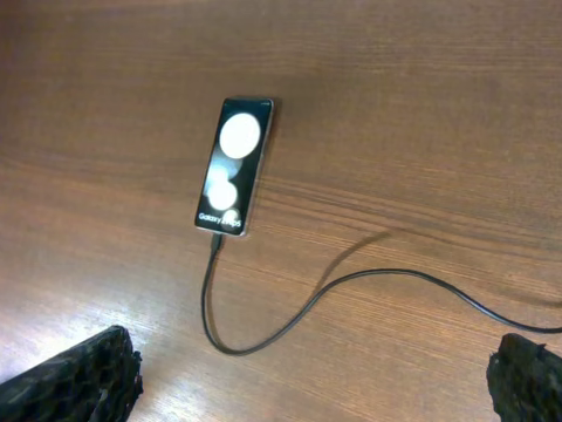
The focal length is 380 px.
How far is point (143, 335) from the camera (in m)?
0.460
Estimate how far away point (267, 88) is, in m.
0.465
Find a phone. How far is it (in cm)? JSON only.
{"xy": [244, 124], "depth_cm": 45.8}
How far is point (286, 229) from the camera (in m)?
0.420
